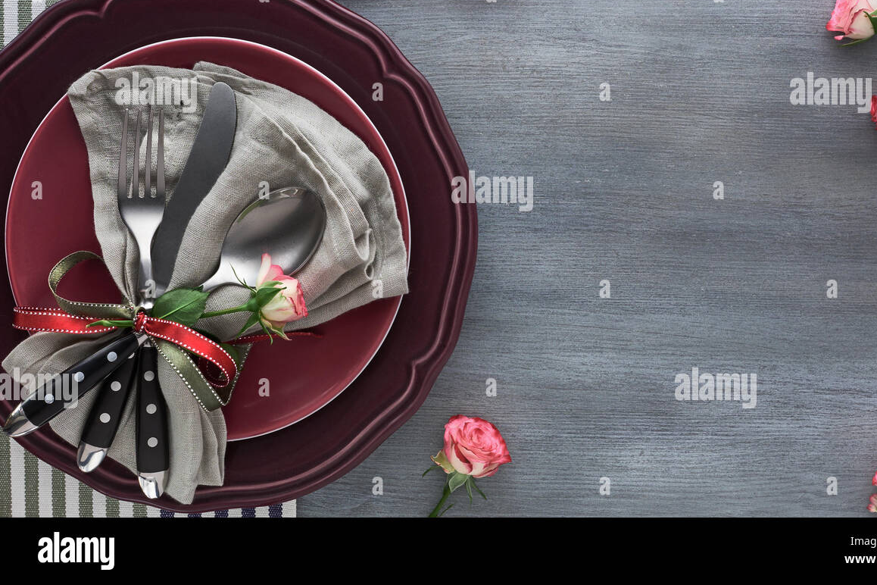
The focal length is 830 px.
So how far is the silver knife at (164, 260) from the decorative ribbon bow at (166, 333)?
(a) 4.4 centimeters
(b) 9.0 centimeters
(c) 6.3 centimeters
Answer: (a)
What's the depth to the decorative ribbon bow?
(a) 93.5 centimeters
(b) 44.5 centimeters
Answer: (b)
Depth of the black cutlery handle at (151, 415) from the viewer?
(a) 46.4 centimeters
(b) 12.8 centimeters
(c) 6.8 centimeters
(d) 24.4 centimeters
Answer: (a)
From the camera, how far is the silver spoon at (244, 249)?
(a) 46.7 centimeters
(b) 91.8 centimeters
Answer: (a)
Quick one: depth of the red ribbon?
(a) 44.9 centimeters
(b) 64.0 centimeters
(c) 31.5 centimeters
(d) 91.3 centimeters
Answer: (a)
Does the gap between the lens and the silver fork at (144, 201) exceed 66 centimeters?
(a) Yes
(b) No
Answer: (b)
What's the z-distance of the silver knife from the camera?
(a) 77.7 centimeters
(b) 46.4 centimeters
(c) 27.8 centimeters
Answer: (b)
